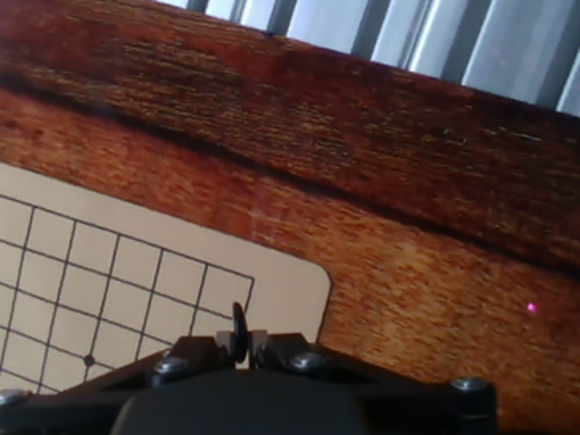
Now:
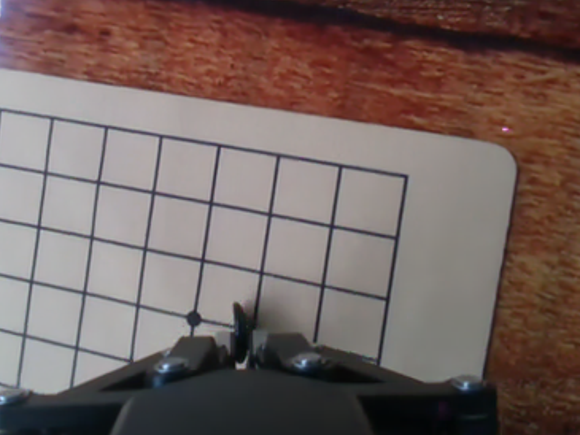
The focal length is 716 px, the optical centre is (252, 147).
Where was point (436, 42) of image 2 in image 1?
[284, 182]
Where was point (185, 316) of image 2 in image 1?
[82, 358]
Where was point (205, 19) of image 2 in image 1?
[117, 135]
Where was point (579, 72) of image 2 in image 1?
[381, 222]
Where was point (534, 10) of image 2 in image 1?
[355, 172]
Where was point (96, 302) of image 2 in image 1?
[16, 337]
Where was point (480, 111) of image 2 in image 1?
[310, 239]
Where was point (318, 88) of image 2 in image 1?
[197, 202]
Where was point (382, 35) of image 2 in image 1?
[246, 171]
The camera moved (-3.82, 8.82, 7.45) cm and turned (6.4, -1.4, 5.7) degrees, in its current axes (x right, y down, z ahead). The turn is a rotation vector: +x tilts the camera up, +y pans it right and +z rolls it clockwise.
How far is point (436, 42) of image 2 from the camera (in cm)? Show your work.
Match in image 1: (284, 182)
Lens distortion: small
Corrected for the turn = (284, 182) rotated by (-6.4, 1.4, -5.7) degrees = (309, 259)
Parallax in y = 259 - 42 = 217 px
Pixels from centre = 259 - 147 = 112 px
Depth = (focal length × move down - pixels from centre × move ahead) / parallax = (716 × 8.82 - 112 × 7.45) / 217 = (6315.12 - 834.4) / 217 = 5480.72 / 217 = 25.3 cm
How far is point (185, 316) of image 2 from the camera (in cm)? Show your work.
Match in image 1: (82, 358)
Lens distortion: small
Corrected for the turn = (82, 358) rotated by (-6.4, 1.4, -5.7) degrees = (120, 463)
Parallax in y = 463 - 316 = 147 px
Pixels from centre = 463 - 147 = 316 px
Depth = (focal length × move down - pixels from centre × move ahead) / parallax = (716 × 8.82 - 316 × 7.45) / 147 = (6315.12 - 2354.2) / 147 = 3960.92 / 147 = 26.9 cm
